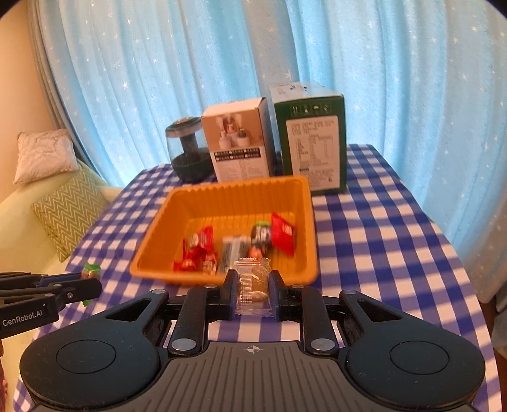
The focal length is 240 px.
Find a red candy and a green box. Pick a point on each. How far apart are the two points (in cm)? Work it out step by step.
Red candy: pixel (282, 230), depth ≈ 37.6 cm
Green box: pixel (309, 110), depth ≈ 37.3 cm
Gap in the image plane ≈ 21.3 cm
Depth gap = 37.6 - 37.3 = 0.3 cm
Straight-line distance = √(gap in the image plane² + depth gap²) = √(21.3² + 0.3²) = 21.3 cm
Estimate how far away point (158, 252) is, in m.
0.38
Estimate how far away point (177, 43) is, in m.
0.64
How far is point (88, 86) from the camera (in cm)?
88.1
